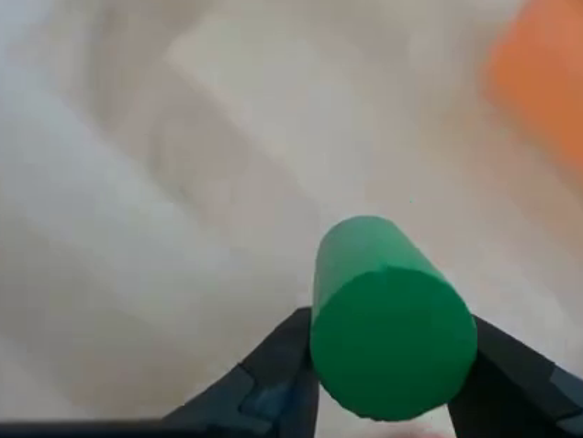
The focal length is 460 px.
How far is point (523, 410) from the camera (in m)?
0.066
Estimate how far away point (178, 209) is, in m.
0.212
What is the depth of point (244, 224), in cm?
21.7
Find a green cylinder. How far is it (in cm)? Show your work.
Pixel: (393, 328)
Opposite edges: (321, 379), (437, 271)
Size in pixels = sqrt((437 - 321)^2 + (379 - 271)^2) = 158 px
Actual size: about 2.7 cm
Depth = focal length * actual size / size in pixels = 460 * 2.7 / 158 = 7.9 cm
